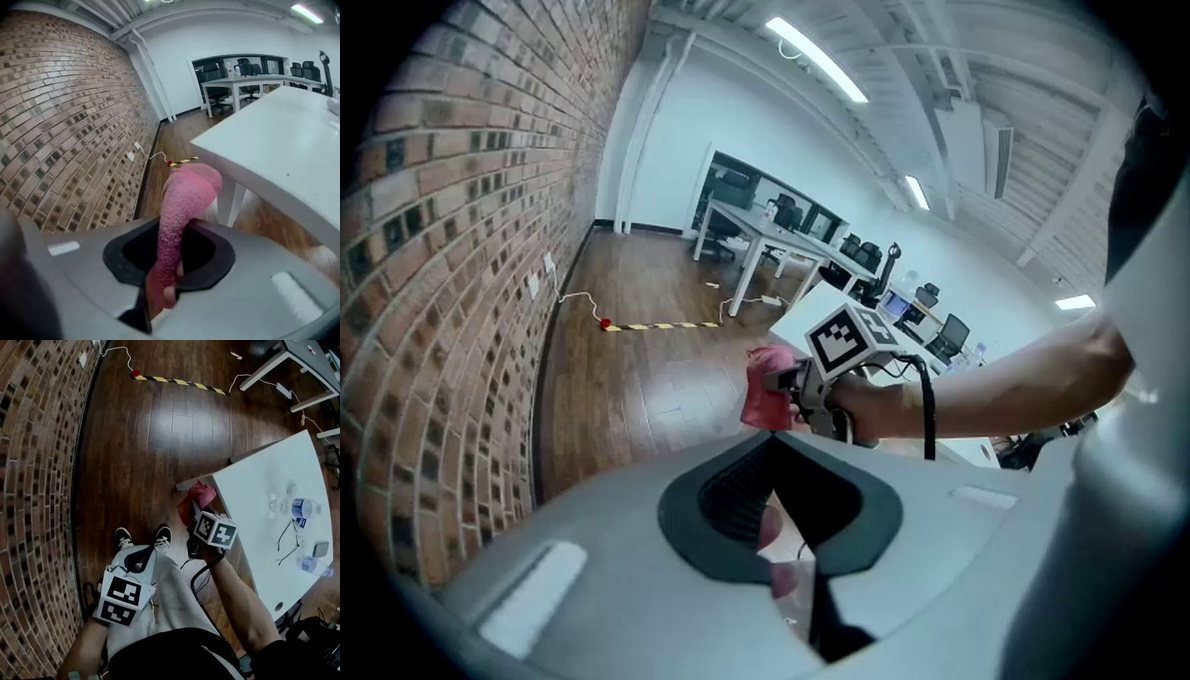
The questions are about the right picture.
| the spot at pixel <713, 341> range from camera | 1.42 m |
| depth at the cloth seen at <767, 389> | 0.31 m |
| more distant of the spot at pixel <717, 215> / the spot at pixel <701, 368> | the spot at pixel <717, 215> |
